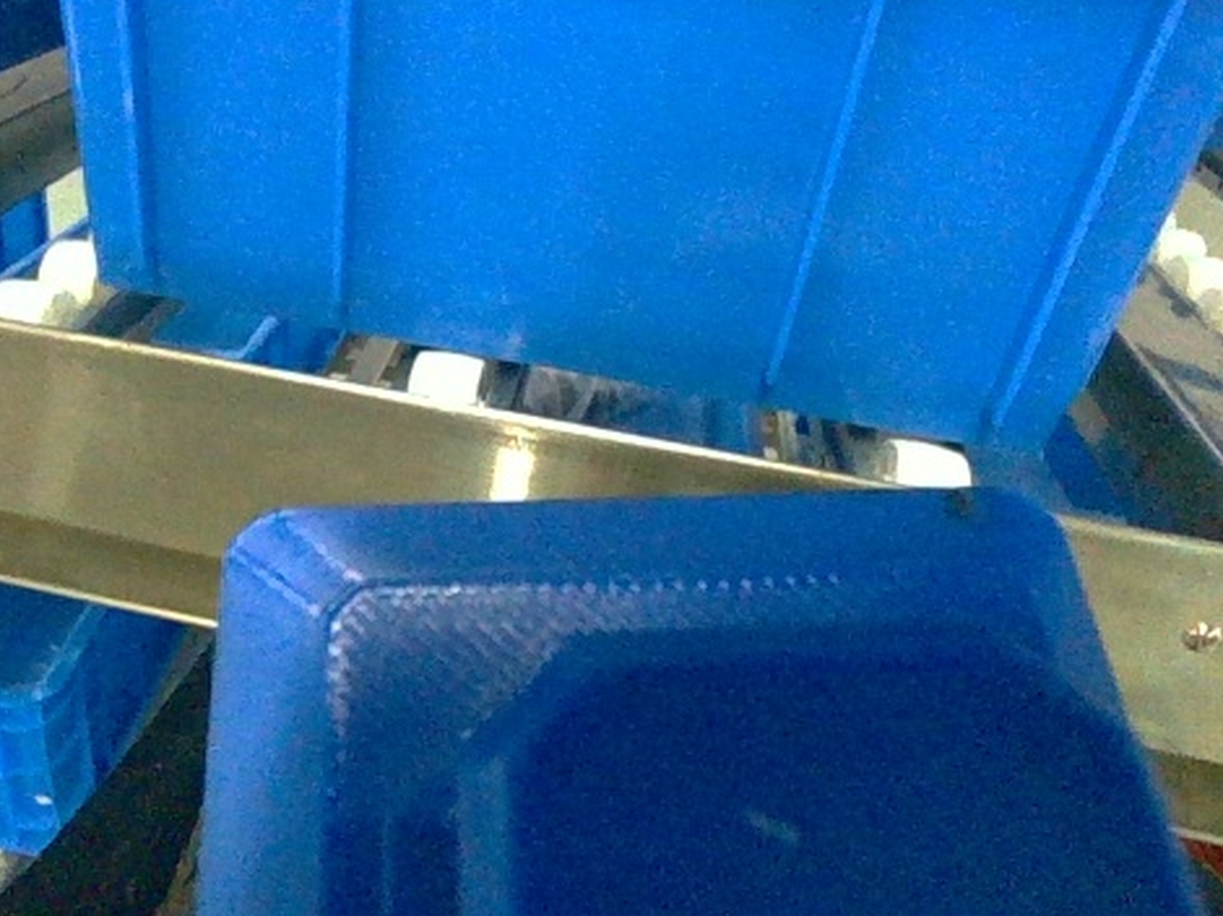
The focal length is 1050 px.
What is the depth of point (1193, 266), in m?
0.523
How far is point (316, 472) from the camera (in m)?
0.292
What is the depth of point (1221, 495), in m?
0.316
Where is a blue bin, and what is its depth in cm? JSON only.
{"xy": [800, 97], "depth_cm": 27.4}
